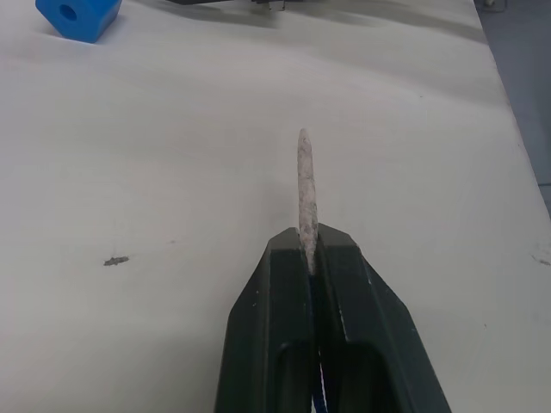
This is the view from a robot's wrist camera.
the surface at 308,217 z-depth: 91 mm
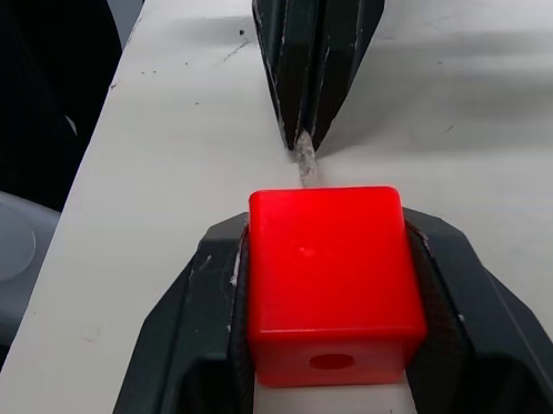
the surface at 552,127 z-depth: 120 mm
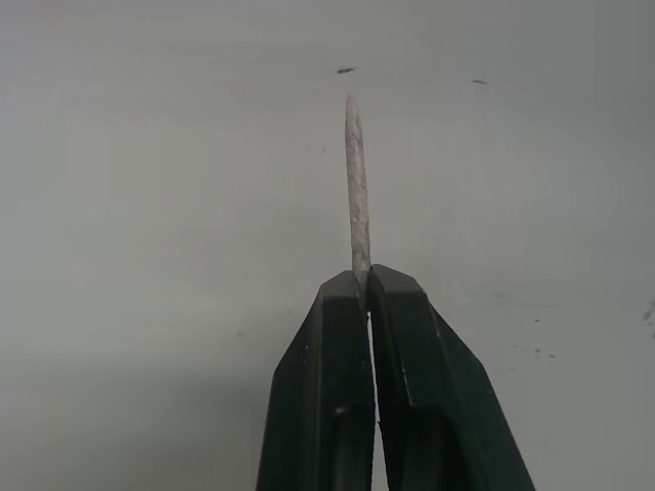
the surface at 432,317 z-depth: 70 mm
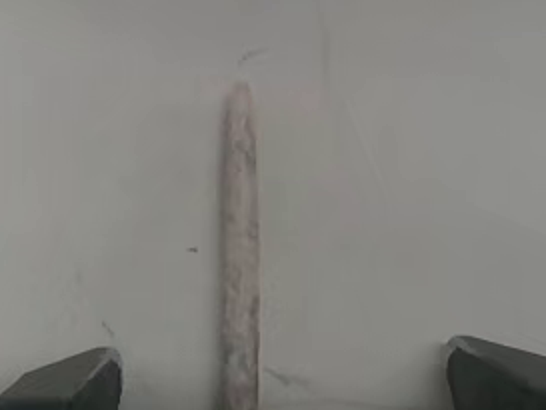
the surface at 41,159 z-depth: 115 mm
